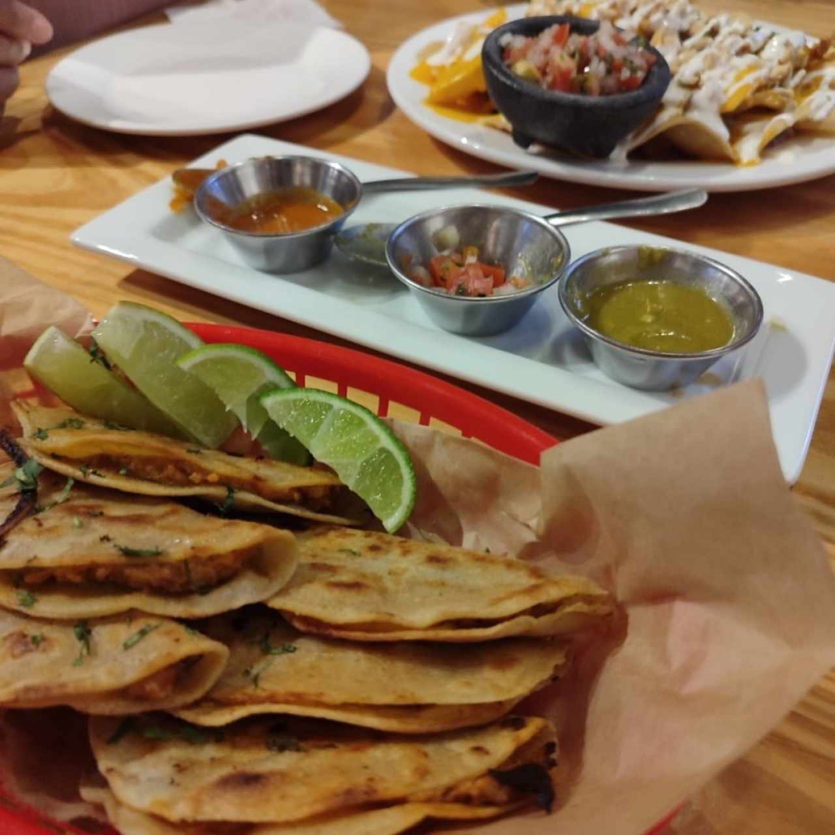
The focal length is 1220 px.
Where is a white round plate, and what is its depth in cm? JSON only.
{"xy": [206, 77], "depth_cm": 60.7}
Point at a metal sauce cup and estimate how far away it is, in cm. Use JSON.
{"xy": [658, 270], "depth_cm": 44.0}
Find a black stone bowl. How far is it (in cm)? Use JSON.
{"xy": [566, 109], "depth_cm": 50.1}
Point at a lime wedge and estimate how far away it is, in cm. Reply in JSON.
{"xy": [92, 385], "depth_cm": 34.9}
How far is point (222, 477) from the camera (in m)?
0.328
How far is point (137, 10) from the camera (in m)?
0.713
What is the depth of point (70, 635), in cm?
30.5
